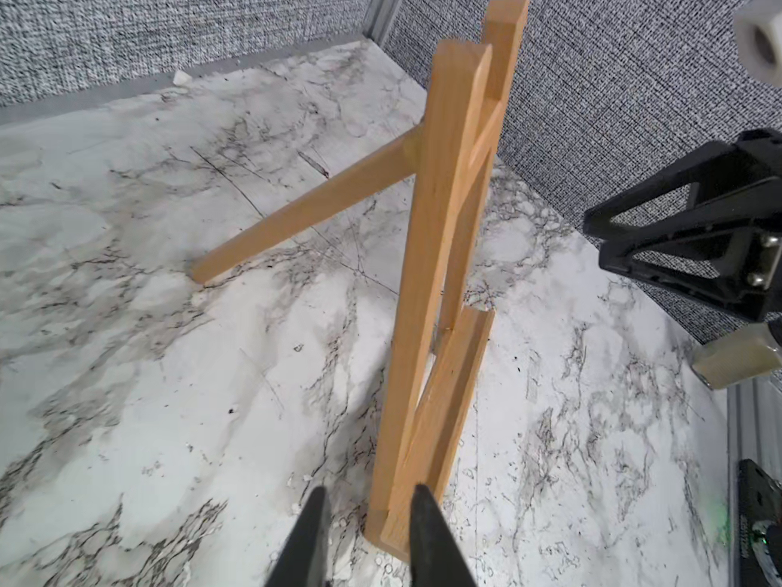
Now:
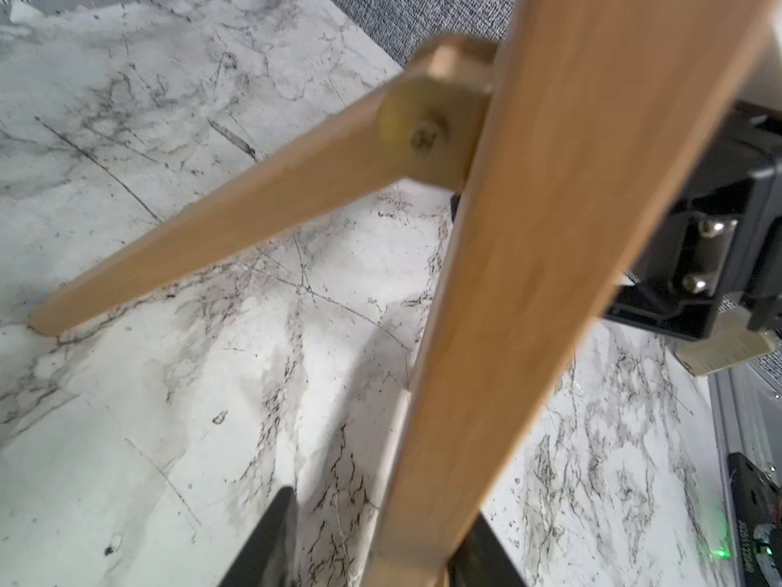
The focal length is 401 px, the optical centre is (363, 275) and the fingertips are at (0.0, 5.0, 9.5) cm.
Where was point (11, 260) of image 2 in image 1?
[178, 234]
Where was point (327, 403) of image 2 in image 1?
[372, 352]
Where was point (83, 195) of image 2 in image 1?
[217, 197]
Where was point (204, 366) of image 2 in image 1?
[289, 314]
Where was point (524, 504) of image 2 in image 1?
[523, 453]
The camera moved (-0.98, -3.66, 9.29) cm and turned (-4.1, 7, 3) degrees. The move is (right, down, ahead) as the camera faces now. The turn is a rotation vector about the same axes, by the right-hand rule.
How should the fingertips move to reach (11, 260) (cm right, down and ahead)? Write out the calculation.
Same point in image 1: (178, 234)
Lens distortion: small
With the camera's turn undone = (178, 234) rotated by (4.1, -7, -3) degrees = (110, 213)
Disparity in x = 110 - 11 = 99 px
Pixels from centre = 110 - 363 = -253 px
Depth = (focal length · move right - pixels from centre · move ahead) / disparity = (401 · (-0.98) - (-253) · 9.29) / 99 = (-392.98 - (-2350.37)) / 99 = 1957.39 / 99 = 19.8 cm
Right of the camera = (x - centre x) · depth / focal length = (11 - 363) · 19.8 / 401 = -17.4 cm
Down from the camera = (y - centre y) · depth / focal length = (260 - 275) · 19.8 / 401 = -0.7 cm
From the fingertips = (right, down, depth) - fingertips = (-17.4, -0.7, 19.8) - (0.0, 5.0, 9.5) = (-17.4, -5.7, 10.3) cm
Is that point where the fingertips would close? no
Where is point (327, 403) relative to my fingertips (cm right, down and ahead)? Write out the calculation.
Same point in image 1: (372, 352)
Lens distortion: small
With the camera's turn undone = (372, 352) rotated by (4.1, -7, -3) degrees = (326, 324)
Disparity in y = 324 - 403 = -79 px
Pixels from centre = 324 - 275 = 49 px
Depth = (focal length · move down - pixels from centre · move ahead) / disparity = (401 · (-3.66) - 49 · 9.29) / (-79) = (-1467.66 - 455.21) / (-79) = -1922.87 / (-79) = 24.3 cm
Right of the camera ≈ -2.2 cm
Down from the camera ≈ 7.3 cm
From the fingertips = (right, down, depth) - fingertips = (-2.2, 7.3, 24.3) - (0.0, 5.0, 9.5) = (-2.2, 2.3, 14.8) cm
Is that point where the fingertips would close? no
